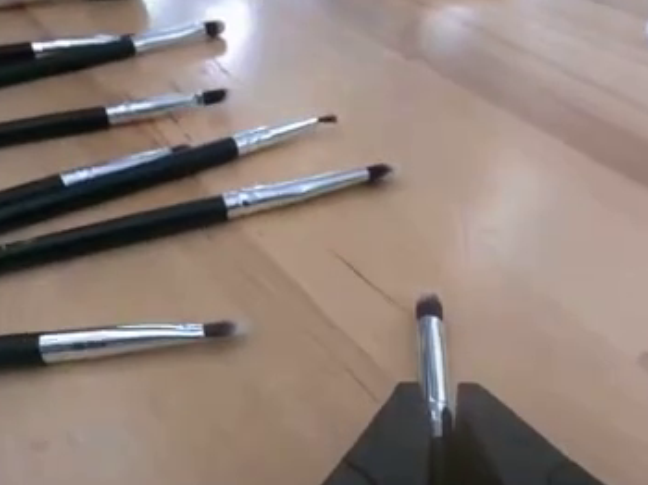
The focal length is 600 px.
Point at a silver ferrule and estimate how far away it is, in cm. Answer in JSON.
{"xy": [261, 197], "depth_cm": 15.2}
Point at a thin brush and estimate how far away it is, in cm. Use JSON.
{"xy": [26, 350], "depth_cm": 11.2}
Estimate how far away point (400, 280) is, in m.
0.139
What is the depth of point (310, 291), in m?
0.134
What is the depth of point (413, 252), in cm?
14.6
